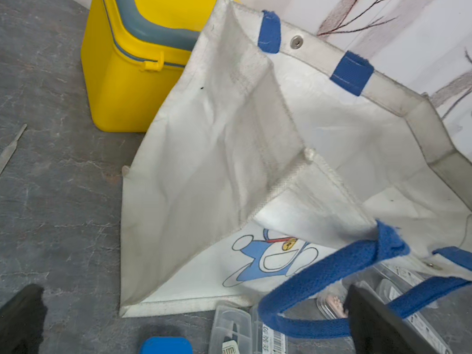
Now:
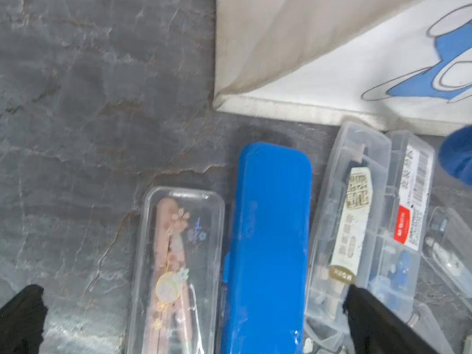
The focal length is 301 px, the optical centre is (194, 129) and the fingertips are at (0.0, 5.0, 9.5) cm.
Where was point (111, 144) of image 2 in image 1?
out of view
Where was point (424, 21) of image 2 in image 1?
[226, 245]
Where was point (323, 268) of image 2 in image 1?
out of view
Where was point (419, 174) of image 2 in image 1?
[275, 336]
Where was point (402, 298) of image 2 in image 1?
out of view
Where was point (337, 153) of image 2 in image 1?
[213, 333]
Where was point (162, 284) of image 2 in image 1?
out of view
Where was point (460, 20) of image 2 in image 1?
[246, 241]
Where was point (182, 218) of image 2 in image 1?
out of view
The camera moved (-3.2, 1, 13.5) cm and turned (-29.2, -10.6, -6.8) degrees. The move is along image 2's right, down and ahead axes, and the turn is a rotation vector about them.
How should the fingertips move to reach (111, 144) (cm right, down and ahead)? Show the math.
Same point in image 1: out of view, so can't triangulate
Estimated depth ≈ 16.5 cm
Right of the camera = (x - centre x) × depth / focal length = (111 - 194) × 16.5 / 301 = -4.5 cm
Down from the camera = (y - centre y) × depth / focal length = (144 - 129) × 16.5 / 301 = 0.8 cm
From the fingertips = (right, down, depth) - fingertips = (-4.5, 0.8, 16.5) - (0.0, 5.0, 9.5) = (-4.5, -4.2, 7.0) cm
Between the fingers? no
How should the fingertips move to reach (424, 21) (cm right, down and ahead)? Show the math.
Same point in image 1: (226, 245)
Lens distortion: small
With the camera's turn undone = (226, 245) rotated by (29.2, 10.6, 6.8) degrees = (277, 93)
Shift in x = 277 - 424 = -147 px
Pixels from centre = 277 - 194 = 83 px
Depth = (focal length × move right - pixels from centre × move ahead) / shift = (301 × (-3.2) - 83 × 13.5) / (-147) = (-963.2 - 1120.5) / (-147) = -2083.7 / (-147) = 14.2 cm
Right of the camera ≈ 10.9 cm
Down from the camera ≈ -4.8 cm
From the fingertips = (right, down, depth) - fingertips = (10.9, -4.8, 14.2) - (0.0, 5.0, 9.5) = (10.9, -9.8, 4.7) cm
Between the fingers? no
